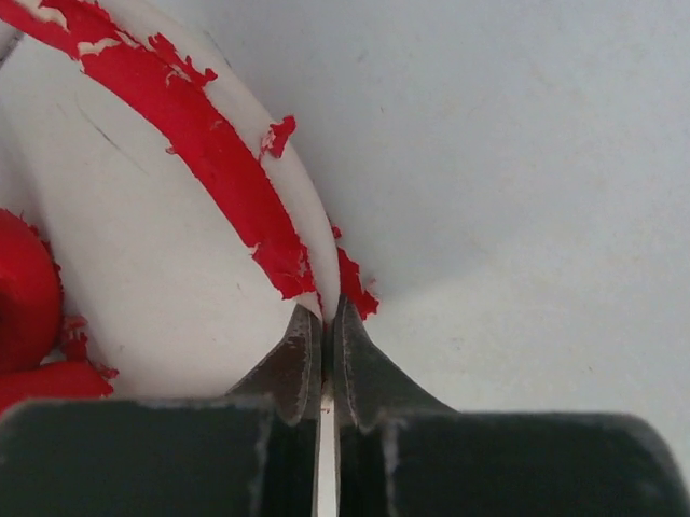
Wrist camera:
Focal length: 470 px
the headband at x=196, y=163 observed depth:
4 in
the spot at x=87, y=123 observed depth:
6 in
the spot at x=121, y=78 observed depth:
4 in
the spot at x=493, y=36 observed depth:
5 in
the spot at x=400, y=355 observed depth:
6 in
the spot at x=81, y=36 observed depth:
4 in
